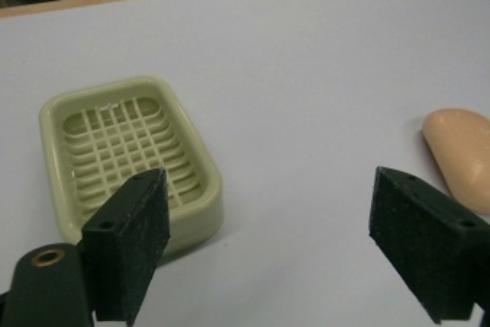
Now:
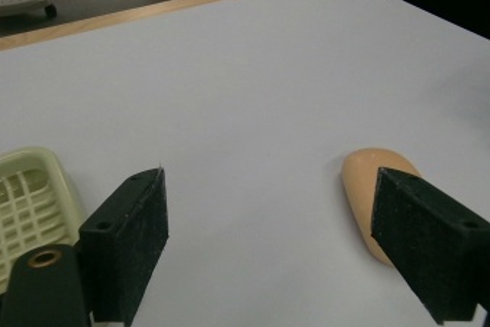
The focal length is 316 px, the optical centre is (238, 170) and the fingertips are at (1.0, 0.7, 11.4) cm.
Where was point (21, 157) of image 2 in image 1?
[137, 84]
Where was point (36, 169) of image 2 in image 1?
[149, 97]
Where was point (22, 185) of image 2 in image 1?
[135, 109]
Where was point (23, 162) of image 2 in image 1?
[139, 88]
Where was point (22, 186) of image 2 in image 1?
[135, 111]
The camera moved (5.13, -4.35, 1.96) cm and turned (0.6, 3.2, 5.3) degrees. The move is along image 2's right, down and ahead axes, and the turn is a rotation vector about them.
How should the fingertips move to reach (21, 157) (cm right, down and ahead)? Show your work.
Same point in image 1: (137, 84)
Lens distortion: small
With the camera's turn undone = (137, 84) rotated by (-0.6, -3.2, -5.3) degrees = (110, 97)
Parallax in x = 110 - 21 = 89 px
Pixels from centre = 110 - 238 = -128 px
Depth = (focal length * move right - pixels from centre * move ahead) / parallax = (316 * 5.13 - (-128) * 1.96) / 89 = (1621.08 - (-250.88)) / 89 = 1871.96 / 89 = 21.0 cm
Right of the camera ≈ -14.6 cm
Down from the camera ≈ -0.8 cm
Offset = (right, down, depth) - fingertips = (-14.6, -0.8, 21.0) - (1.0, 0.7, 11.4) = (-15.6, -1.5, 9.6) cm
Is that point where the fingertips would close? no
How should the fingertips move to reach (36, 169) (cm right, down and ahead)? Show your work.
Same point in image 1: (149, 97)
Lens distortion: small
With the camera's turn undone = (149, 97) rotated by (-0.6, -3.2, -5.3) degrees = (124, 109)
Parallax in x = 124 - 36 = 88 px
Pixels from centre = 124 - 238 = -114 px
Depth = (focal length * move right - pixels from centre * move ahead) / parallax = (316 * 5.13 - (-114) * 1.96) / 88 = (1621.08 - (-223.44)) / 88 = 1844.52 / 88 = 21.0 cm
Right of the camera = (x - centre x) * depth / focal length = (36 - 238) * 21.0 / 316 = -13.4 cm
Down from the camera = (y - centre y) * depth / focal length = (169 - 170) * 21.0 / 316 = -0.1 cm
Offset = (right, down, depth) - fingertips = (-13.4, -0.1, 21.0) - (1.0, 0.7, 11.4) = (-14.4, -0.8, 9.6) cm
Is that point where the fingertips would close? no
